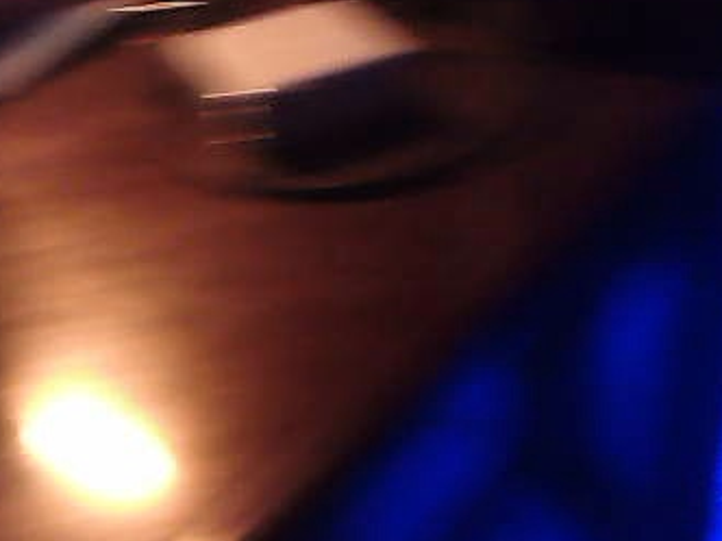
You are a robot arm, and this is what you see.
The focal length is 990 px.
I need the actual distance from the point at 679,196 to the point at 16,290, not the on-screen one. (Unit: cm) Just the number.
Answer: 26.6
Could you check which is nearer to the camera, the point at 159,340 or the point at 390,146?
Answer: point at 159,340
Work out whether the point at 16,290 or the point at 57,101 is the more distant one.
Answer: point at 57,101
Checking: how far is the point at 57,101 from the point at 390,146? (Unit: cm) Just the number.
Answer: 18.7
